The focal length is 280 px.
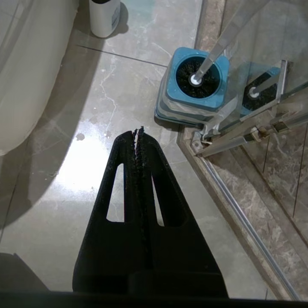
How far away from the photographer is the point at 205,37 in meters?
0.649

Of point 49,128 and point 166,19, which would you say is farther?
point 166,19

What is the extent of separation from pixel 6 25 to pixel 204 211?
0.532 metres

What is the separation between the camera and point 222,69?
0.506 metres

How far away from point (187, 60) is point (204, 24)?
204 millimetres

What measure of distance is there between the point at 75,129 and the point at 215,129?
0.990 ft

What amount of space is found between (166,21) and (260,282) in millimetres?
643

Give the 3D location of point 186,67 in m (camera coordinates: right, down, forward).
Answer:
(0.054, -0.155, 0.509)

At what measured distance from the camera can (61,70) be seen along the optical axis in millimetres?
621

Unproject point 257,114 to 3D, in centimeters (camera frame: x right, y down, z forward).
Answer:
(13.0, -5.2, 38.3)

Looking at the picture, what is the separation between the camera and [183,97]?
0.493 m

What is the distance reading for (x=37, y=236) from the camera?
0.570m

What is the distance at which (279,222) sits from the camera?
631 mm

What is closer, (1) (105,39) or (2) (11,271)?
(2) (11,271)

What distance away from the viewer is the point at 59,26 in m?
0.544

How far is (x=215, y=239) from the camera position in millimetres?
639

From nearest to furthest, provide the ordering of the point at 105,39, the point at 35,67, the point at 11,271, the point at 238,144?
the point at 238,144 → the point at 35,67 → the point at 11,271 → the point at 105,39
